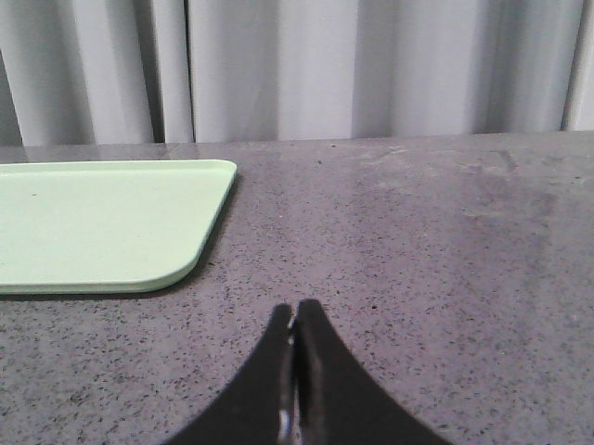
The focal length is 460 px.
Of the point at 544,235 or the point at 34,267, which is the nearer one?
the point at 34,267

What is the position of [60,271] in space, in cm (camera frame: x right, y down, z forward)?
(-16.8, 4.3, 33.2)

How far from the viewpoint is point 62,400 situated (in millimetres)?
222

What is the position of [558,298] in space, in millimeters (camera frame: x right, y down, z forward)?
(162, 54, 283)

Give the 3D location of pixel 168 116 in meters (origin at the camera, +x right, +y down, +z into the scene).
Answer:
(-0.183, -0.139, 0.669)

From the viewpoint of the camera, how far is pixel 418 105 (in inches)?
25.82

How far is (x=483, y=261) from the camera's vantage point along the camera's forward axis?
0.327 metres

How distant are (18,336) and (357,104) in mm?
518

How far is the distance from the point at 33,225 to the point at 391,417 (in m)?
0.415

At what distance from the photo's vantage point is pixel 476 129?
66.4cm

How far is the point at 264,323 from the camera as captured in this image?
270 mm

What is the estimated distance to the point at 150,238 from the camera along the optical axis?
375mm

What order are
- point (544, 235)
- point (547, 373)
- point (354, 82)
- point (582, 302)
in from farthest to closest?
point (354, 82)
point (544, 235)
point (582, 302)
point (547, 373)

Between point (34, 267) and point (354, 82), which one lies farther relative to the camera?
point (354, 82)

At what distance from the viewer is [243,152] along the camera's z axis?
2.033 feet

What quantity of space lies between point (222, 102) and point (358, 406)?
0.632 metres

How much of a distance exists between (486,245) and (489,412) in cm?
16.8

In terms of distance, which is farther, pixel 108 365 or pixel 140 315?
pixel 140 315

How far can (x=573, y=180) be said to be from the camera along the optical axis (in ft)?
1.545

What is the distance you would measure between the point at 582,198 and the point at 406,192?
0.158 metres

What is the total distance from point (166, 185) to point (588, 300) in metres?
0.390

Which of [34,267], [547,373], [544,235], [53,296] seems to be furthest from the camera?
[544,235]

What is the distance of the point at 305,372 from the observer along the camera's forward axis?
8.4 cm
